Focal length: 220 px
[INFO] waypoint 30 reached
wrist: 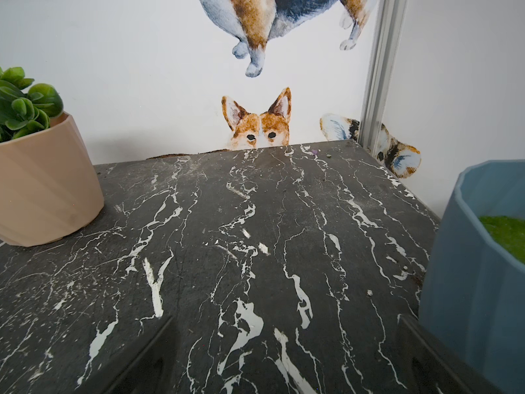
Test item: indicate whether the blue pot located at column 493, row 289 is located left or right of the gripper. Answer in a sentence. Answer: I'd say right.
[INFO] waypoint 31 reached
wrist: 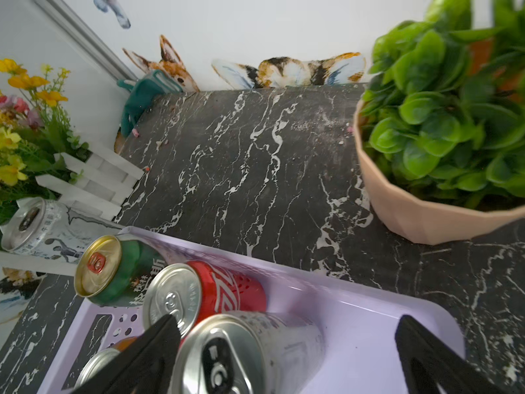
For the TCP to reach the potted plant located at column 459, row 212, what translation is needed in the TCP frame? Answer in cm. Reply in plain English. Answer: Approximately 9.7 centimeters to the right, 2.6 centimeters up and 4.7 centimeters forward.
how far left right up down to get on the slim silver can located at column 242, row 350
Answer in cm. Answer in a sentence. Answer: Adjust 2.4 centimeters to the left and 2.5 centimeters down.
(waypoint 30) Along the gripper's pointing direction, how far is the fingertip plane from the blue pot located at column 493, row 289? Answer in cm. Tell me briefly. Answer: 1.1 centimeters forward.
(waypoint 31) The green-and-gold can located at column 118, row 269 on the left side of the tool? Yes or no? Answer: yes
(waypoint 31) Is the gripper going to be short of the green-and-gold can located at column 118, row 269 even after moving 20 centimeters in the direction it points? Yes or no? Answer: no
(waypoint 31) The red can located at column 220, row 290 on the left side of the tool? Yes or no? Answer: yes
